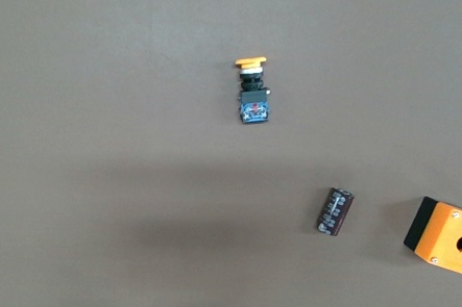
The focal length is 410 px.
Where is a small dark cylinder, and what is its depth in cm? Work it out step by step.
Position in the image: (336, 212)
Edges: (324, 233), (343, 191)
Apparent span = √((343 − 324)² + (233 − 191)²) = 46 px
Physical span ≈ 6.2 cm
Distance from the camera = focal length × physical span / apparent span = 410 × 6.2 / 46 = 55.3 cm
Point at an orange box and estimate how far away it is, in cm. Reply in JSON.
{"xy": [453, 236], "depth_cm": 50.9}
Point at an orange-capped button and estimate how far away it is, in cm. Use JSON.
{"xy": [253, 93], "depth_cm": 50.5}
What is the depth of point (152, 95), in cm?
53.2
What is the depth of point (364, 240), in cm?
57.6
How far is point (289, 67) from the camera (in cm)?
52.3
